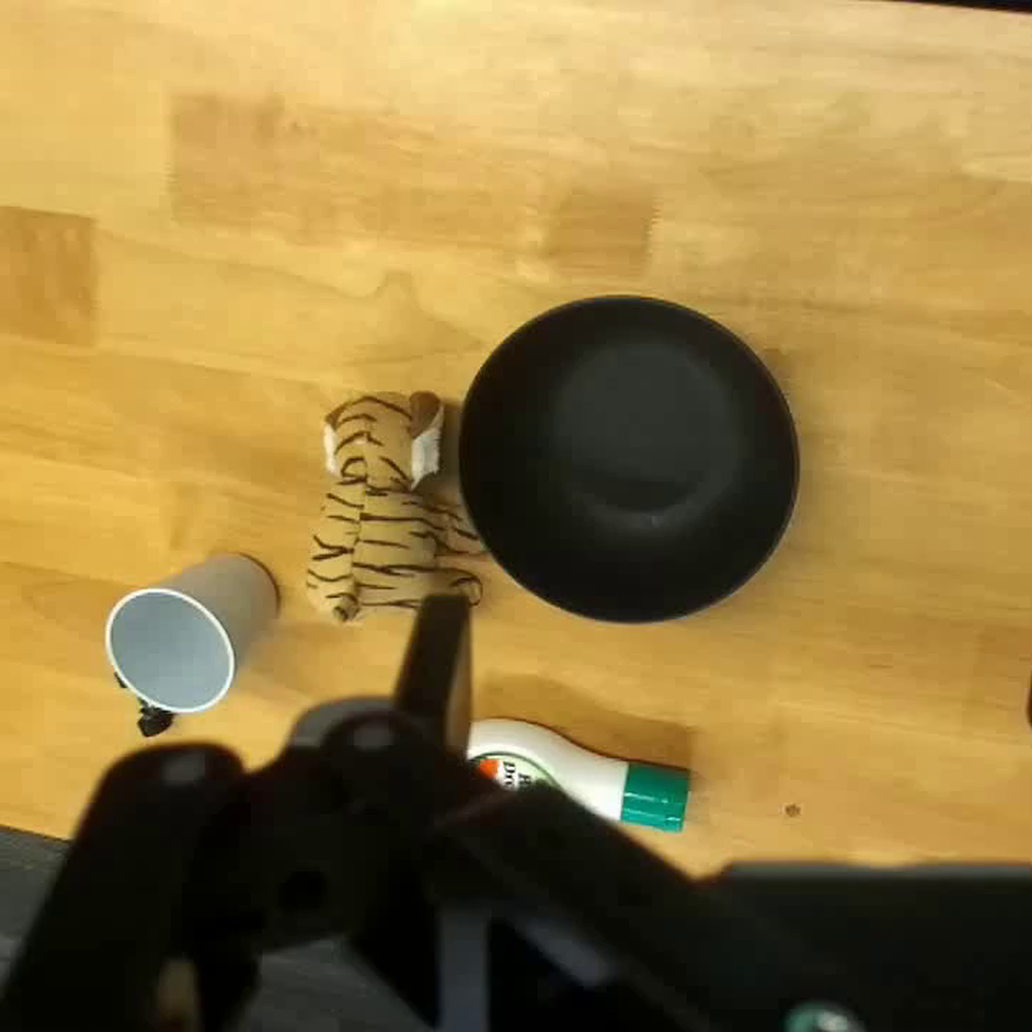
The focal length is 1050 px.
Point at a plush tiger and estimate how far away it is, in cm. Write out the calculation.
Pixel: (393, 535)
Opposite edges: (368, 394), (401, 608)
Size in the image = √((401 − 368)² + (608 − 394)²) = 217 px
Real size ≈ 11.5 cm
Depth = focal length × real size / size in the image = 1050 × 11.5 / 217 = 55.6 cm
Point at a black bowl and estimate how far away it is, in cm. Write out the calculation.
Pixel: (628, 435)
Opposite edges: (460, 459), (797, 459)
Size in the image = 797 − 460 = 337 px
Real size ≈ 17.2 cm
Depth = focal length × real size / size in the image = 1050 × 17.2 / 337 = 53.6 cm
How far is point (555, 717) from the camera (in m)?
0.657
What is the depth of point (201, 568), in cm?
62.9
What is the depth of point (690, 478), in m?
0.582
